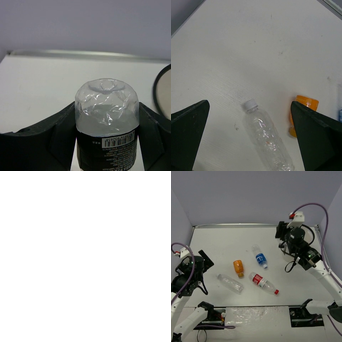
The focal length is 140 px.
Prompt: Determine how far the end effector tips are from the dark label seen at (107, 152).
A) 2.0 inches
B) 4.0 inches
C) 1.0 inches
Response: A

